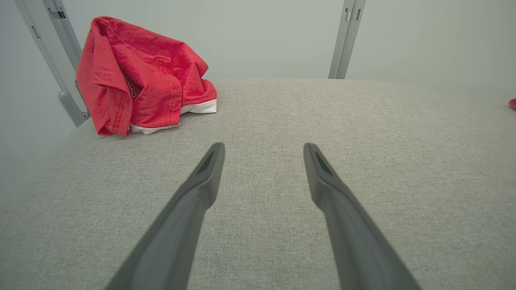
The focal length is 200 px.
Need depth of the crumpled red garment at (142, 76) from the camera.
24.8 cm.
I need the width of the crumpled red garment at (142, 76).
17.1 cm.
